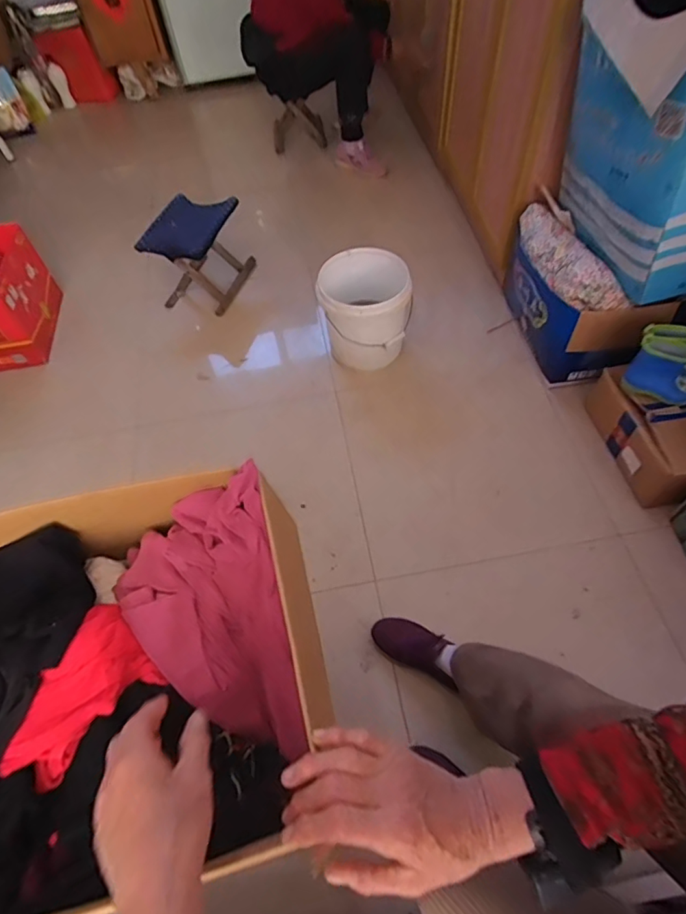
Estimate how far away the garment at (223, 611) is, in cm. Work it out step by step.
Edges: (238, 469), (293, 760)
Real span ≈ 29.3 cm
Span in the image = √((293 - 238)² + (760 - 469)²) = 296 px
Focal length ≈ 510 px
Distance = focal length · real span / span in the image = 510 · 29.3 / 296 = 50.5 cm
